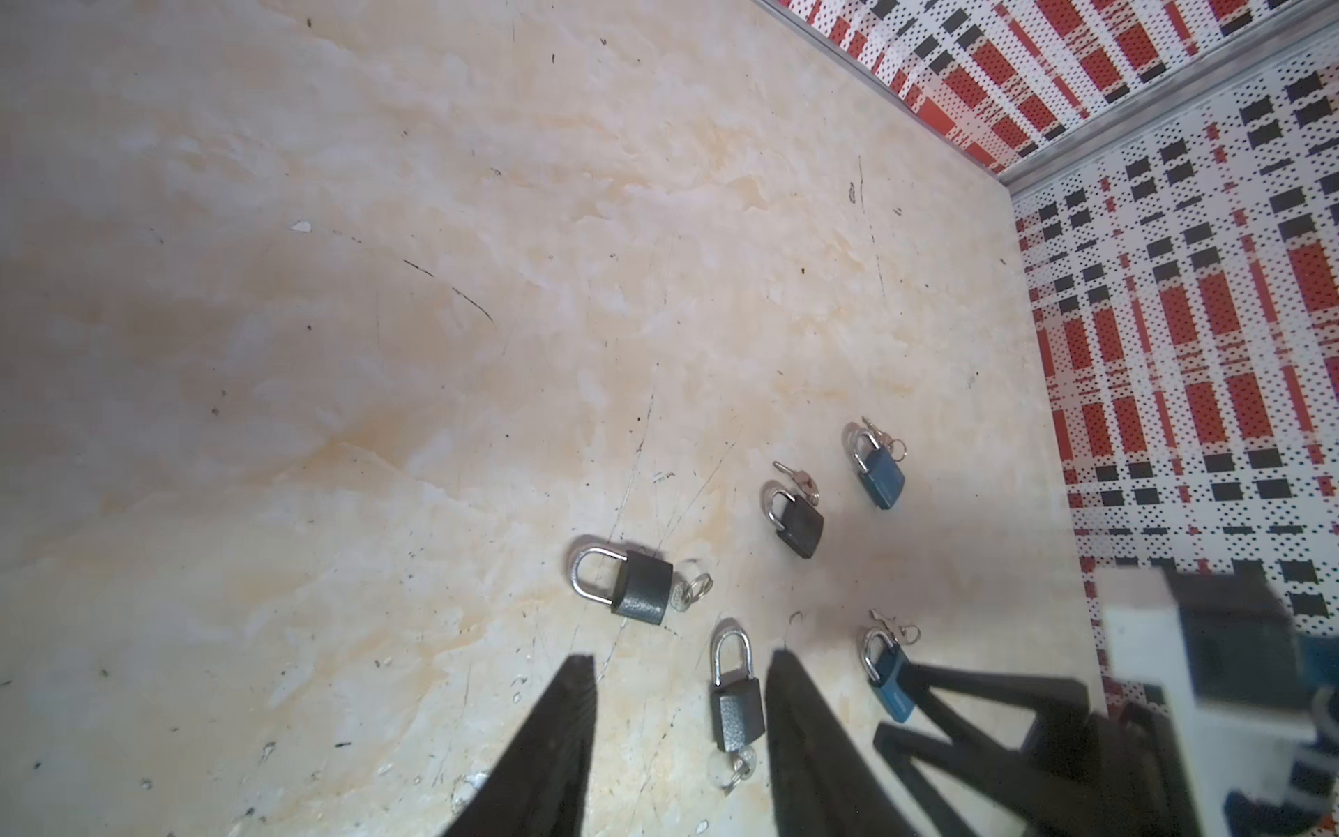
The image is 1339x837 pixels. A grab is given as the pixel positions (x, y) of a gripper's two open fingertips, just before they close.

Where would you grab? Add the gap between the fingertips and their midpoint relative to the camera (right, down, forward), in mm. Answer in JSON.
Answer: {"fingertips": [[856, 415], [889, 517]], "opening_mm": 84, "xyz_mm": [162, 41, 394]}

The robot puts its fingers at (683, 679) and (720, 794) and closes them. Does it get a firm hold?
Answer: No

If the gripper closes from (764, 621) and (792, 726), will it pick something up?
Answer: No

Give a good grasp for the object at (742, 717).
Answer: [[716, 771], [748, 654]]

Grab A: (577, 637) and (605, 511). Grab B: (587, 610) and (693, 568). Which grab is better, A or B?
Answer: A

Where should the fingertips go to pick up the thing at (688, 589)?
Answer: [[630, 642], [654, 537]]

